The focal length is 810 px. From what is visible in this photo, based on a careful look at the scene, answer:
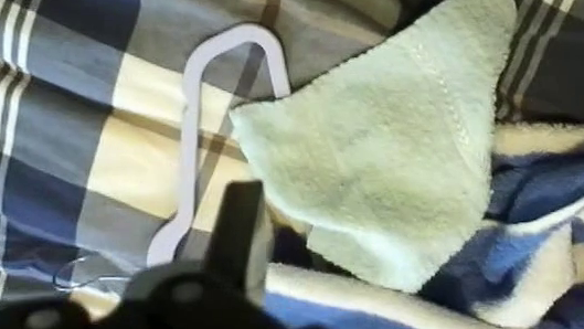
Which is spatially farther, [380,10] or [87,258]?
[87,258]

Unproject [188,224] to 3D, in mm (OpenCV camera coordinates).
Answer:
(-78, 45, 620)

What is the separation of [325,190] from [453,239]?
9.4 centimetres

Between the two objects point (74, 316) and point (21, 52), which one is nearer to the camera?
point (74, 316)

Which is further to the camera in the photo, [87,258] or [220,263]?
[87,258]

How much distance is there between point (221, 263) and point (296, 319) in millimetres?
469

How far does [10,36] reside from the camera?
546 millimetres

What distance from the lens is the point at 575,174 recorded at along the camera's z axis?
1.555ft

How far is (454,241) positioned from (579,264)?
86 millimetres

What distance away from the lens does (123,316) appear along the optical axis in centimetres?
12.0

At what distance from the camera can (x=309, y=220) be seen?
56.4 centimetres

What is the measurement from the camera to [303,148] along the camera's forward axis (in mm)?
544

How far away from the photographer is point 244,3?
49.1 centimetres

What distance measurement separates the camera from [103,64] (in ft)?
1.790

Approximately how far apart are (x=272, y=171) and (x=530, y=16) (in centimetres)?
19.8

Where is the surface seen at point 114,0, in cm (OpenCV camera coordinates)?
(-11.1, -10.3, 50.9)

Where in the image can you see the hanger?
[191,148]

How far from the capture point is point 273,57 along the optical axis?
0.501 meters
